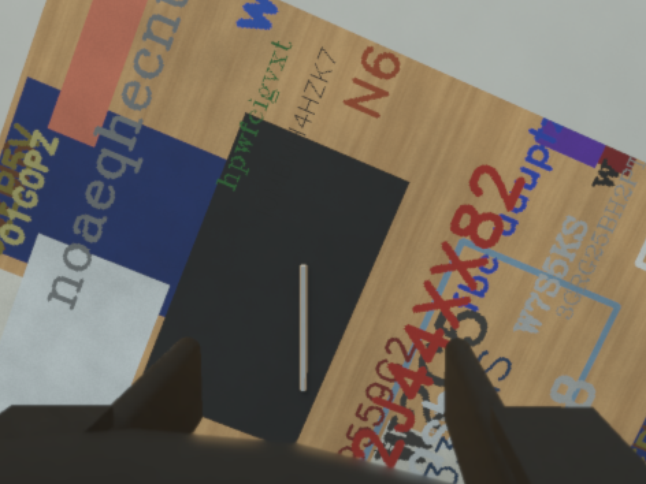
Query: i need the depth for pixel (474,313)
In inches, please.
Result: 9.2 in
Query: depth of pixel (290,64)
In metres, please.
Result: 0.220 m
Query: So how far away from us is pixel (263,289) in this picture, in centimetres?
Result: 23.7 cm
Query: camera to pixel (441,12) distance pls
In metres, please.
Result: 0.214 m
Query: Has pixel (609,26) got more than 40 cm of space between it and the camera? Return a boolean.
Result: false
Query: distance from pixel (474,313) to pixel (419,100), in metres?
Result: 0.095 m
